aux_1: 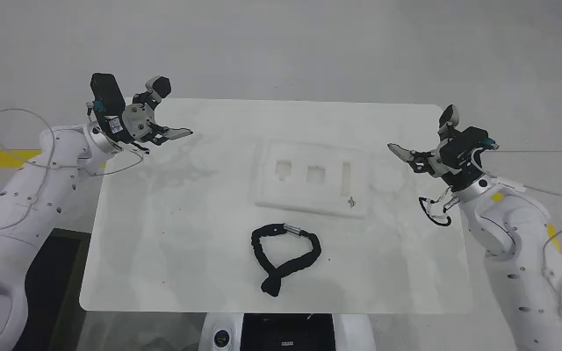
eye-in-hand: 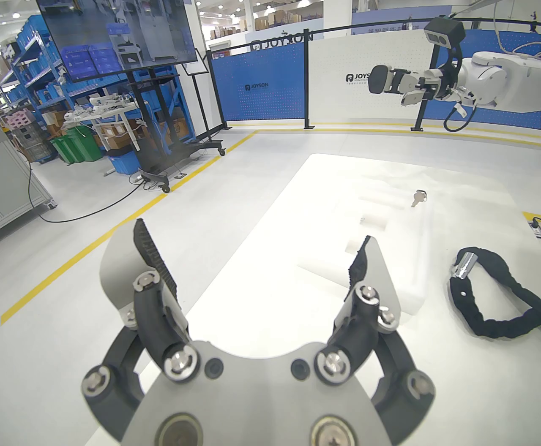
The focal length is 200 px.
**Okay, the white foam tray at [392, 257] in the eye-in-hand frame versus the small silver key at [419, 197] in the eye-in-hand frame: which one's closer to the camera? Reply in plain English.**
Comparing the white foam tray at [392, 257] in the eye-in-hand frame and the small silver key at [419, 197] in the eye-in-hand frame, the smaller distance from the camera belongs to the white foam tray.

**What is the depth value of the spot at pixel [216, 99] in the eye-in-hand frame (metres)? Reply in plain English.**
From where the picture was taken, the spot at pixel [216, 99] in the eye-in-hand frame is about 3.38 m away.

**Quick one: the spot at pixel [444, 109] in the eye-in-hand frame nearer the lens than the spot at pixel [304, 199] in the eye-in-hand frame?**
no

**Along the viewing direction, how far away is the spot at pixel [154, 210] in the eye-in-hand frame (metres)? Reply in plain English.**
The z-distance from the camera to the spot at pixel [154, 210] in the eye-in-hand frame is 1.77 m.

